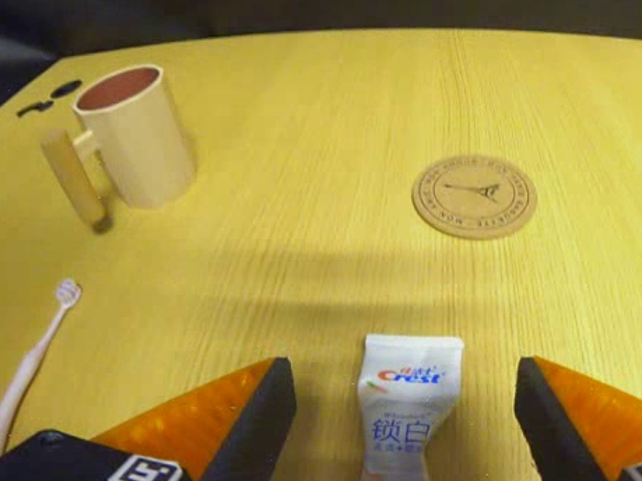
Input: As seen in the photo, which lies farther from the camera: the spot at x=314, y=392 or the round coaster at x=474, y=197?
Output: the round coaster at x=474, y=197
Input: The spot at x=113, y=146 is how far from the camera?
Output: 30.9 cm
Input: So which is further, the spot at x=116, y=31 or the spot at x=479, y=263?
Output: the spot at x=116, y=31
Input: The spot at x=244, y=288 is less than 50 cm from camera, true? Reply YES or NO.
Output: YES
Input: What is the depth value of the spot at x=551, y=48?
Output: 45.3 cm
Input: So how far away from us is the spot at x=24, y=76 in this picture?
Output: 65.1 cm
